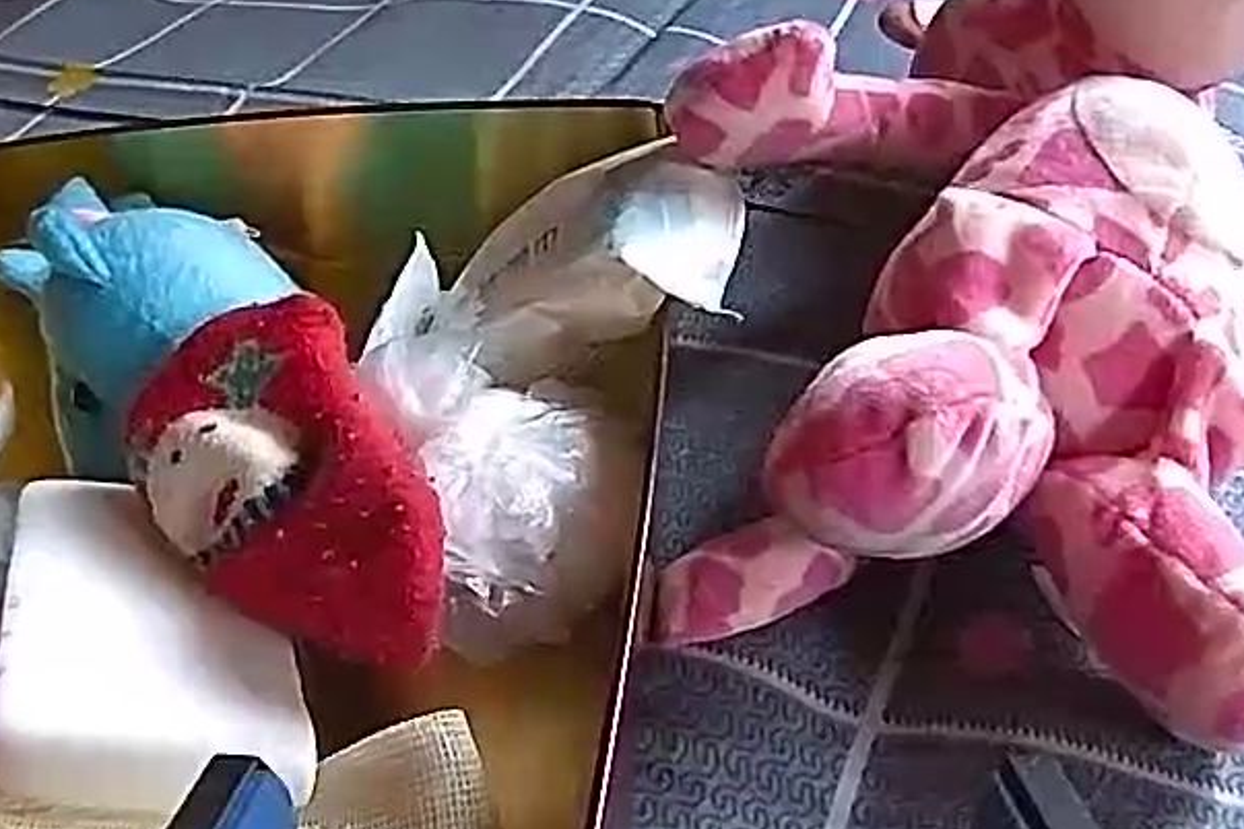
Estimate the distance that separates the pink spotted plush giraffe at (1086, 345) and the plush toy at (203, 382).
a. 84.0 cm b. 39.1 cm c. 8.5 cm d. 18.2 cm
d
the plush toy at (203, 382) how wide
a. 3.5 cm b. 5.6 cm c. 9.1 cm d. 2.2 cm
b
